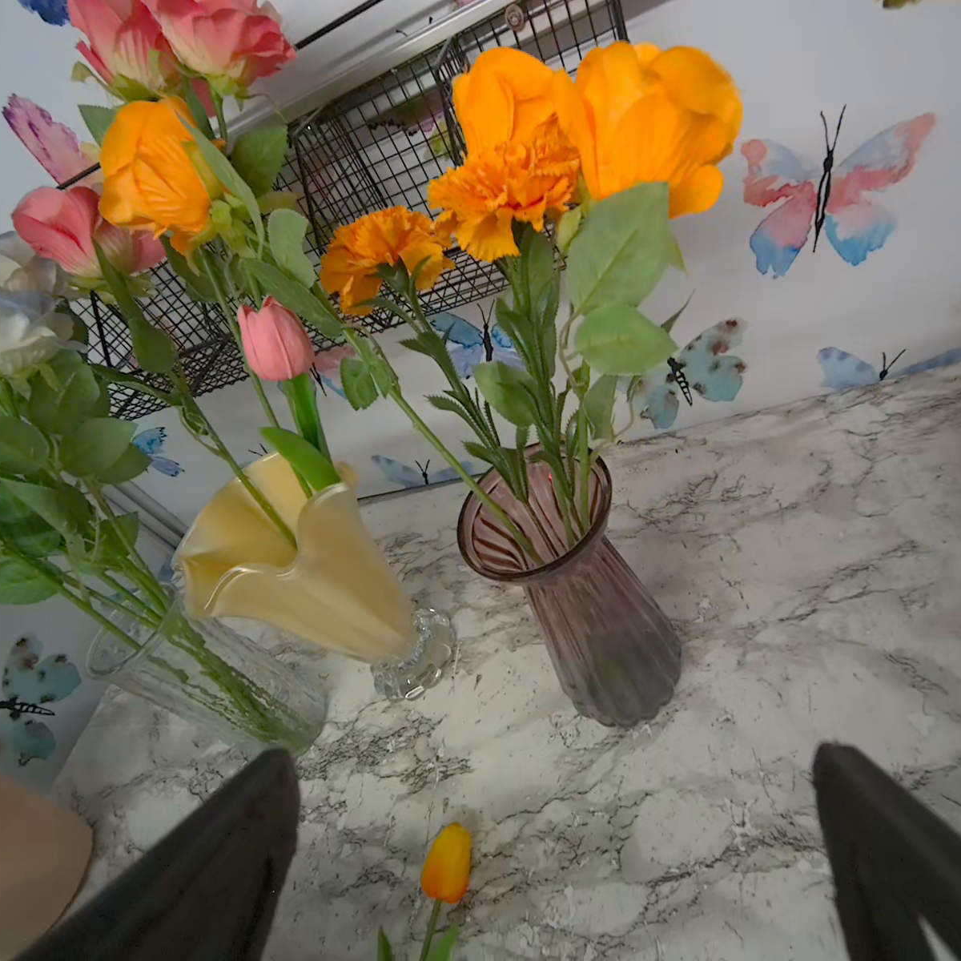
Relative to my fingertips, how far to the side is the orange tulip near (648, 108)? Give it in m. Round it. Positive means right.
0.04

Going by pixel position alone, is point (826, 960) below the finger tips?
yes

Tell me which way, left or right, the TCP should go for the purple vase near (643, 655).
right

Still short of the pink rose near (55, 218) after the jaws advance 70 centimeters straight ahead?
no

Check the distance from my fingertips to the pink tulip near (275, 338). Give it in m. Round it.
0.29

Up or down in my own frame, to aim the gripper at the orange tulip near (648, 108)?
up

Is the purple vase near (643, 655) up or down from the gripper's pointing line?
down

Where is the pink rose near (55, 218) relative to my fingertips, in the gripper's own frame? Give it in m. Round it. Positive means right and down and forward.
[-0.31, -0.07, 0.30]

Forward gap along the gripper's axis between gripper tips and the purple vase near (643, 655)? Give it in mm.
225

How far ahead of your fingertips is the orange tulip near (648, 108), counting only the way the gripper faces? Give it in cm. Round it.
18

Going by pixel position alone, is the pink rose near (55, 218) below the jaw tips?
no

